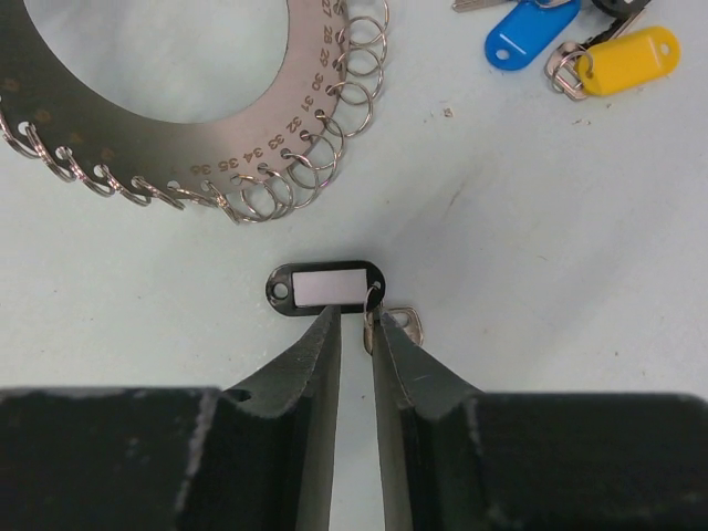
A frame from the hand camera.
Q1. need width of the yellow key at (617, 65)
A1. about 0.021 m

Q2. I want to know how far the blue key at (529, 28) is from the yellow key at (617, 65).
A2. about 0.041 m

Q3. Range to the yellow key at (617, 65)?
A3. about 0.180 m

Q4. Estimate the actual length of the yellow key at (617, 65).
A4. about 0.047 m

